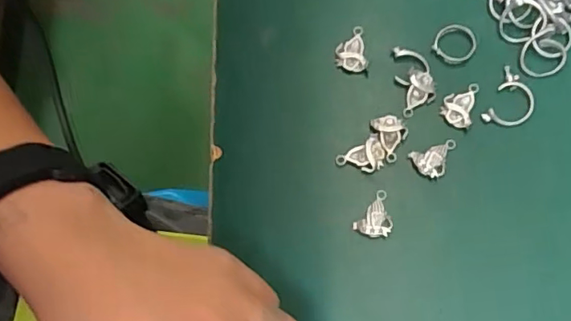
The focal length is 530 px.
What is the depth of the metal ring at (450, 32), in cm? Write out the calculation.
Opposite edges: (431, 45), (477, 45)
Actual size ≈ 2.3 cm
Size in pixels = 477 − 431 = 46 px
Depth = focal length × actual size ÷ size in pixels = 530 × 2.3 ÷ 46 = 26.5 cm
